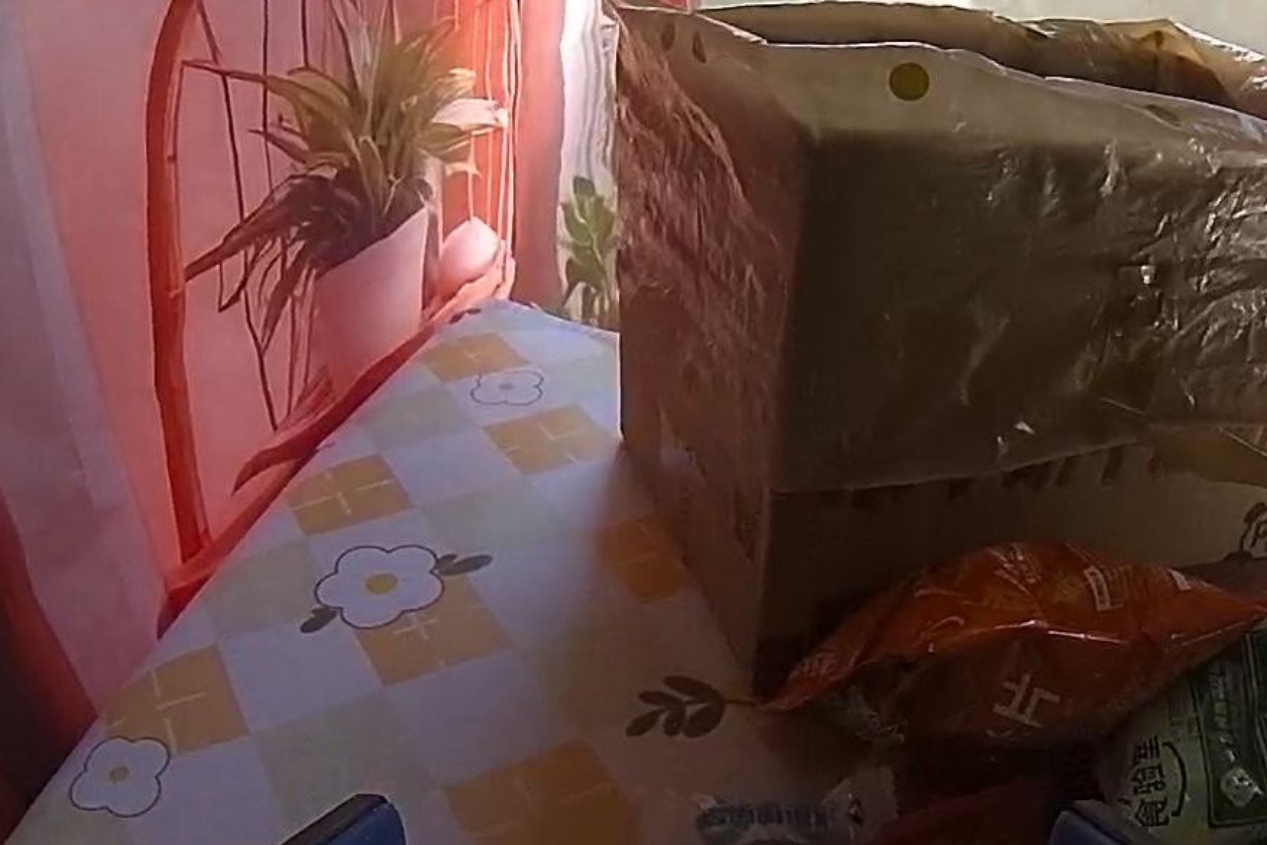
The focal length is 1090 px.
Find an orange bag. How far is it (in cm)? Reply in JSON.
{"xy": [1020, 644], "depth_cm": 28.6}
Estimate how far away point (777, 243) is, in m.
0.300
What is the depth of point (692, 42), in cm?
31.6
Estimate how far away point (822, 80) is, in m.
0.267
